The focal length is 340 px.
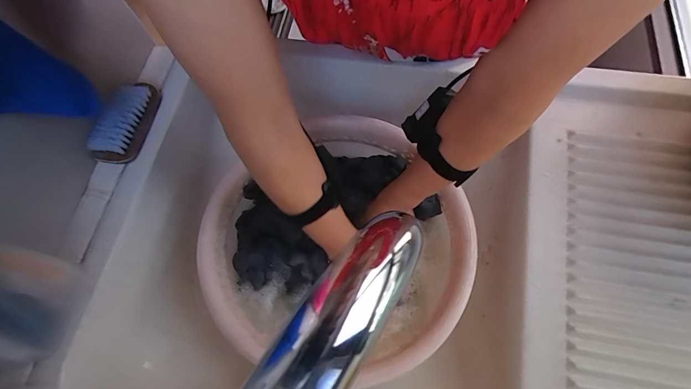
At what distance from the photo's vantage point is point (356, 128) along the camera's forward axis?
52.3 cm

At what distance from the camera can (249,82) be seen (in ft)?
0.88

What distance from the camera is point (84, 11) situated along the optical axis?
0.43 m

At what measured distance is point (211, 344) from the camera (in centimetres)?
53.5

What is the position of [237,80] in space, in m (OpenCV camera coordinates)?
(-0.082, -0.087, 0.263)

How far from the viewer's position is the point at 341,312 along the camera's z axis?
0.290 feet

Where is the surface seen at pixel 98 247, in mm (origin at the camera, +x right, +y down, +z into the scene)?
(-306, 66, 427)

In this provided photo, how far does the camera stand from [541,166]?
0.46 m

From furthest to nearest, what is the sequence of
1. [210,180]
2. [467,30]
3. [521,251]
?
[210,180]
[521,251]
[467,30]

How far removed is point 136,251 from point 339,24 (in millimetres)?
392

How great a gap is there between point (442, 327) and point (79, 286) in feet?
1.40

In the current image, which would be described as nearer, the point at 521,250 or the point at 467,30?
the point at 467,30

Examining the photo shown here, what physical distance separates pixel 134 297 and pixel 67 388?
118mm

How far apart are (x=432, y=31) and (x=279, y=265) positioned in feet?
1.24

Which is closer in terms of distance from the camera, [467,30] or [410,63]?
[467,30]

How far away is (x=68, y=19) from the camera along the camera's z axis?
40.4 centimetres

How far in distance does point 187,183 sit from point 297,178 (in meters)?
0.27

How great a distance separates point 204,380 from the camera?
48.5cm

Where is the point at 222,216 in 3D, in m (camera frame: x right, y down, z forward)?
(-0.181, 0.033, 0.505)

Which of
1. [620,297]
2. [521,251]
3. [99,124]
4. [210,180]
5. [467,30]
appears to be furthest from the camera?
[210,180]

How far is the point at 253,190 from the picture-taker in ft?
1.72

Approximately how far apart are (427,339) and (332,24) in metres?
0.36
